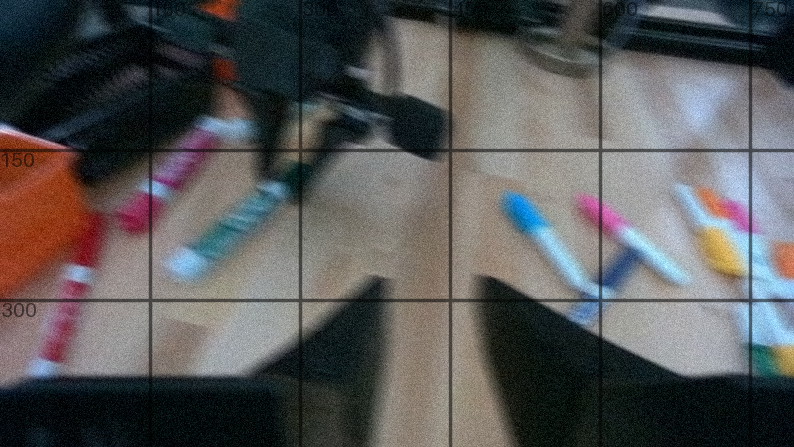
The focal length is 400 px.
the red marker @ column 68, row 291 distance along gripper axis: 0.103 m.
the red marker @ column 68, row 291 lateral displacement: Left: 0.199 m.
